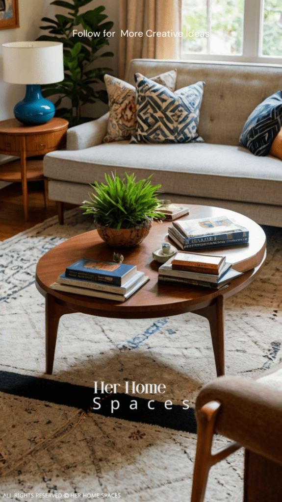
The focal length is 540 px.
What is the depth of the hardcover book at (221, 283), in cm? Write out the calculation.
Edge pixels: (158, 281), (242, 273)
Physical size: about 27.2 cm
Size in the image = sqrt((242 - 158)^2 + (281 - 273)^2) = 84 px
Depth = focal length * physical size / size in the image = 540 * 27.2 / 84 = 174.9 cm
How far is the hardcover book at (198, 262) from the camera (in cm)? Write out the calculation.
Edge pixels: (171, 261), (223, 266)
Physical size: about 17.0 cm
Size in the image = sqrt((223 - 171)^2 + (266 - 261)^2) = 52 px
Depth = focal length * physical size / size in the image = 540 * 17.0 / 52 = 176.5 cm
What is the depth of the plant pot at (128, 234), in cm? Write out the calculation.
Edge pixels: (96, 228), (152, 225)
Physical size: about 20.5 cm
Size in the image = sqrt((152 - 96)^2 + (228 - 225)^2) = 56 px
Depth = focal length * physical size / size in the image = 540 * 20.5 / 56 = 197.7 cm
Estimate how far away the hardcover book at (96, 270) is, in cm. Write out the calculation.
Edge pixels: (67, 266), (132, 276)
Physical size: about 20.8 cm
Size in the image = sqrt((132 - 67)^2 + (276 - 266)^2) = 66 px
Depth = focal length * physical size / size in the image = 540 * 20.8 / 66 = 170.2 cm
